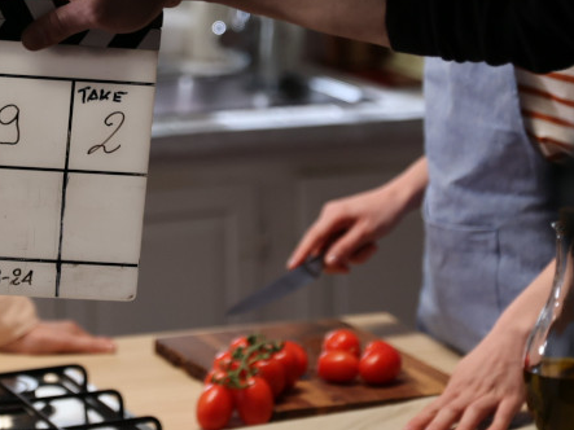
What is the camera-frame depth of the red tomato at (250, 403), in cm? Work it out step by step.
Edges: (254, 375), (253, 425)
Real size across the view: about 4.8 cm
Size in pixels = sqrt((254 - 253)^2 + (425 - 375)^2) = 50 px
Focal length: about 1570 px
Distance = focal length * real size / size in pixels = 1570 * 4.8 / 50 = 150.7 cm
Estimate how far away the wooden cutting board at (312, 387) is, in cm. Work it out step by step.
Edges: (155, 340), (447, 380)
Real size across the view: about 31.7 cm
Size in pixels = sqrt((447 - 155)^2 + (380 - 340)^2) = 295 px
Distance = focal length * real size / size in pixels = 1570 * 31.7 / 295 = 168.7 cm
